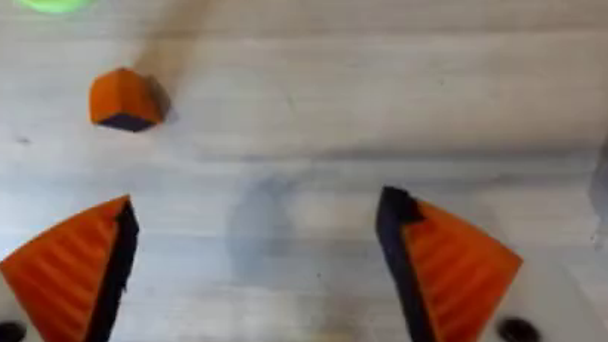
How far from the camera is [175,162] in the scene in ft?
1.29

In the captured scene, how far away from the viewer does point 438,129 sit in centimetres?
39.0

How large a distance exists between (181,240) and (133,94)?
4.45 inches

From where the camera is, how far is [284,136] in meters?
0.39

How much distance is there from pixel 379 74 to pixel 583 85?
0.442ft

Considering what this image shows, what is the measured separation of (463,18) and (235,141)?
0.584 ft

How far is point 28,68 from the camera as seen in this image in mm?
394

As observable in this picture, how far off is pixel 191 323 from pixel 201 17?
0.23m

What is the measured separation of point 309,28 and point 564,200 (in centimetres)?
21.1

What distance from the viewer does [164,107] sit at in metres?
0.39

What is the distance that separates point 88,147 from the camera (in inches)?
15.50

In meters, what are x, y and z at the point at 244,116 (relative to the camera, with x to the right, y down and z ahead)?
(-0.043, -0.040, 0.392)

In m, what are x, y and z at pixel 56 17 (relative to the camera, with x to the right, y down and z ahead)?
(-0.185, -0.116, 0.394)

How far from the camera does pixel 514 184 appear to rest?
1.275 ft

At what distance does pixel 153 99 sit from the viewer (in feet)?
1.27

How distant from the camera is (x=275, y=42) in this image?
39.2 centimetres

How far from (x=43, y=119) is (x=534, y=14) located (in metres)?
0.36

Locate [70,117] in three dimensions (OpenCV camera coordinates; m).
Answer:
(-0.176, -0.040, 0.394)
